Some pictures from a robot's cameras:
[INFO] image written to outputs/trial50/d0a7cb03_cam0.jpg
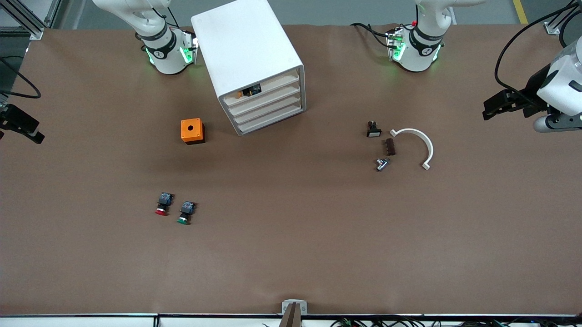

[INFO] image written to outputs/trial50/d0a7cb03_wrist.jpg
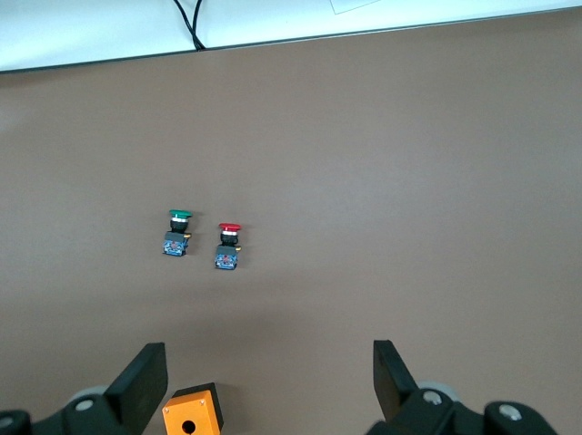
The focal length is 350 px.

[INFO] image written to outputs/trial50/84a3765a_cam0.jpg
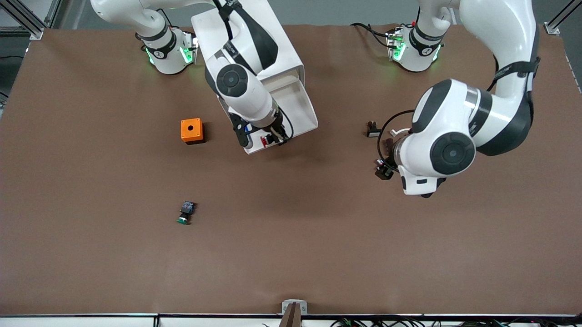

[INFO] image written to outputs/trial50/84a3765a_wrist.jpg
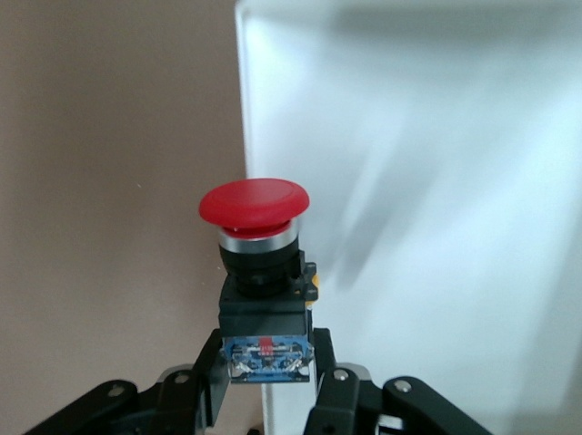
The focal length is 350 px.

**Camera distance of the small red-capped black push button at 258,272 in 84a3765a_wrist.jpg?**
~12.8cm

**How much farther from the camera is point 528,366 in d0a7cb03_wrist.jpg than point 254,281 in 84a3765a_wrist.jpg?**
48.2cm

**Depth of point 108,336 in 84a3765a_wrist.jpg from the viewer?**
~28.8cm

